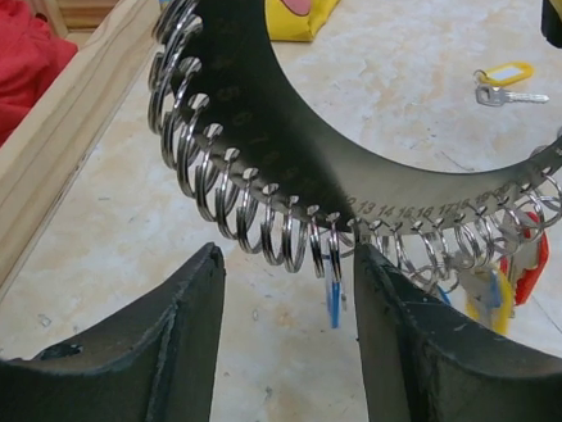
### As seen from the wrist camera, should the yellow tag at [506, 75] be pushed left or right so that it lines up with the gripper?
left

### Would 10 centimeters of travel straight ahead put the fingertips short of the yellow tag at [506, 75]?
yes

